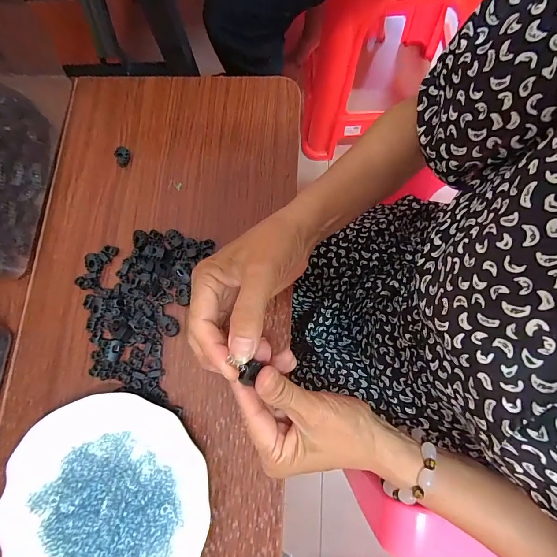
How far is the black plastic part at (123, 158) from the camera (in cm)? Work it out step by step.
Endpoints: (122, 145), (122, 168)
Actual span ~ 2.7 cm
Apparent span = 168 - 145 = 23 px
Focal length ~ 330 px
Depth = focal length * actual span / apparent span = 330 * 2.7 / 23 = 38.7 cm
